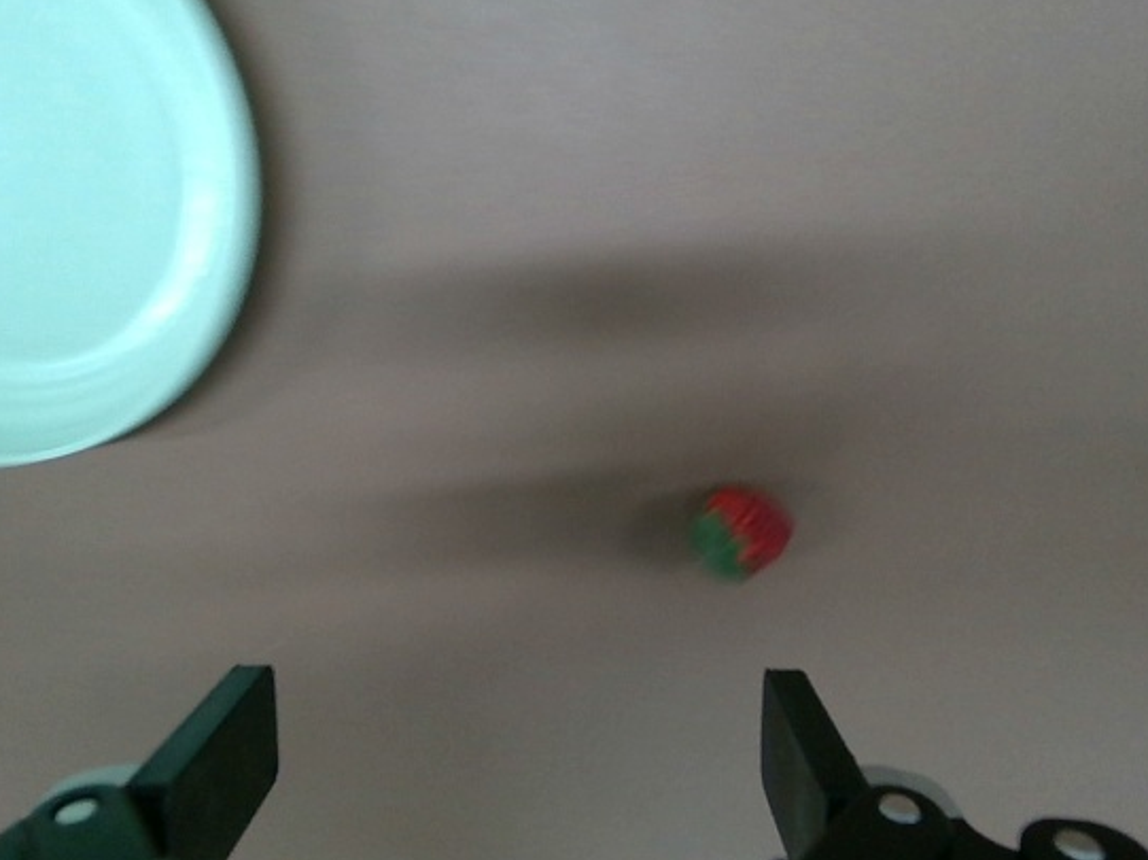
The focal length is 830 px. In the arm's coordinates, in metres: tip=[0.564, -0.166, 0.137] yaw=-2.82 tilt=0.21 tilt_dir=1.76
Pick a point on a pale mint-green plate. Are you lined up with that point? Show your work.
Pale mint-green plate: pixel (73, 185)
Spot straight below the gripper: (554, 434)
Offset right in the image ≈ -0.158 m
Offset up in the image ≈ 0.091 m
Image right, in the arm's axes = (cos(yaw), sin(yaw)) = (cos(-2.82), sin(-2.82)) = (-0.949, -0.316)
Image up, in the arm's axes = (-sin(yaw), cos(yaw)) = (0.316, -0.949)
Move = offset right * image right + offset up * image up = -0.158 * (-0.949, -0.316) + 0.091 * (0.316, -0.949) = (0.179, -0.036) m
Target = tip + move = (0.564, -0.166) + (0.179, -0.036) = (0.743, -0.202) m
Length of the move = sqrt(0.179^2 + (-0.036)^2) = 0.183 m
Lined up (within 0.02 m)? 0.183 >= 0.02, so no
